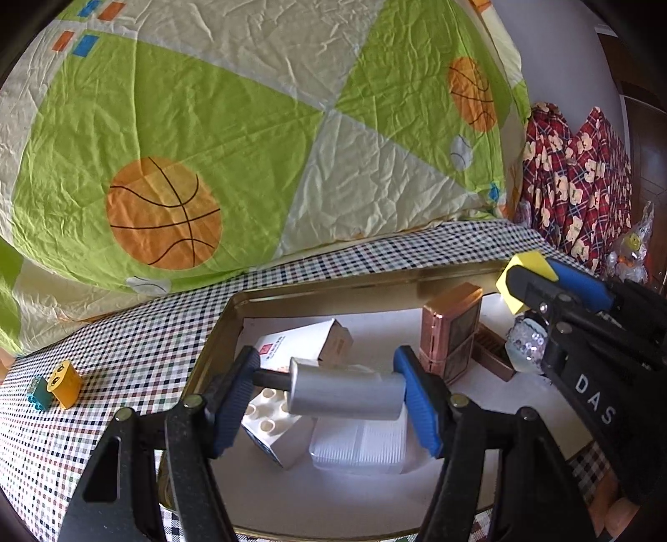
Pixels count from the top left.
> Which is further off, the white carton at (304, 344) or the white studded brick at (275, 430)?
the white carton
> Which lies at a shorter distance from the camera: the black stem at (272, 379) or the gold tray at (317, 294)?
Looks like the black stem.
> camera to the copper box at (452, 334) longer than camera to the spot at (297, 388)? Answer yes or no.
Yes
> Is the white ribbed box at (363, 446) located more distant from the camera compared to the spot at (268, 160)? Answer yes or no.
No
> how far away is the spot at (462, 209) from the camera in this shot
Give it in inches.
17 inches or so.
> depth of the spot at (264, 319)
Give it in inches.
I'd say 10 inches.
